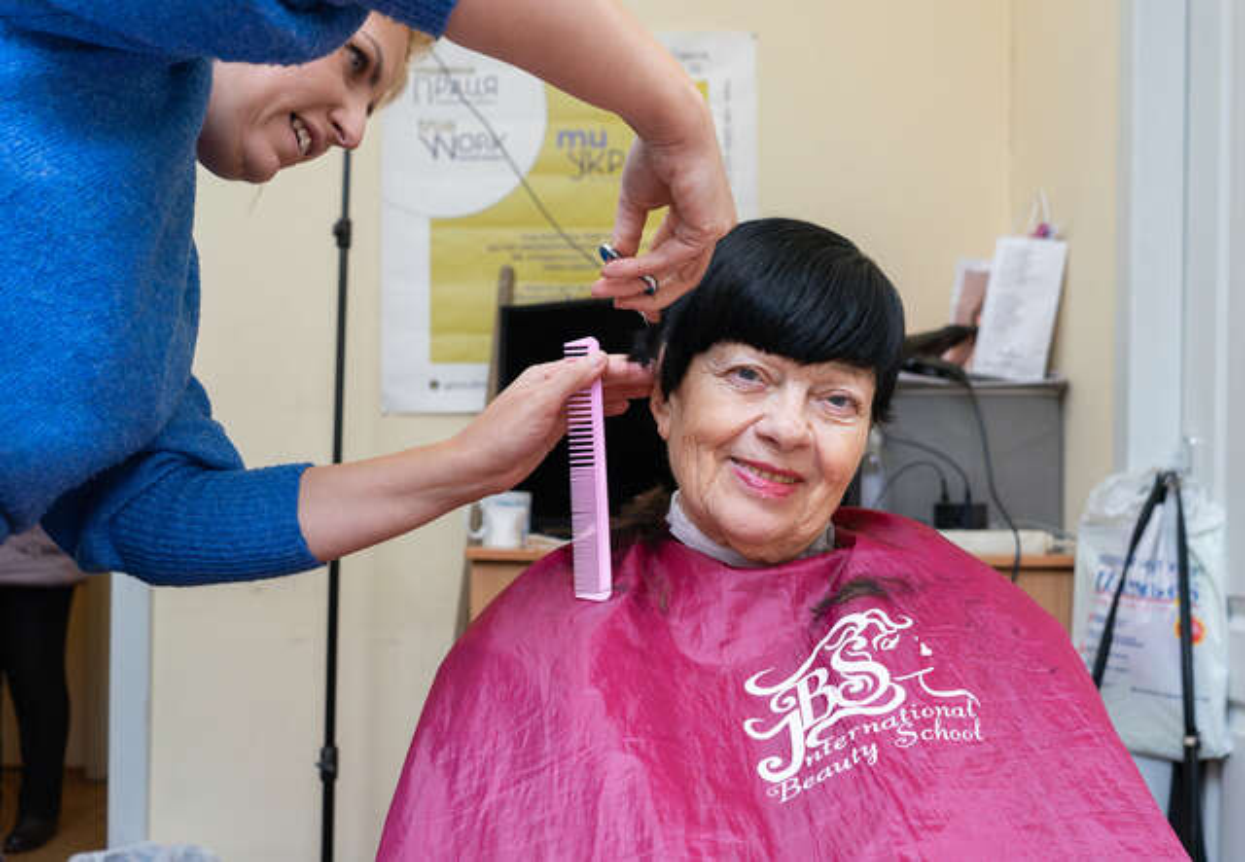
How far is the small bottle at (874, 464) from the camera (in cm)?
231.1
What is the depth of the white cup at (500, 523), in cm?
212.7
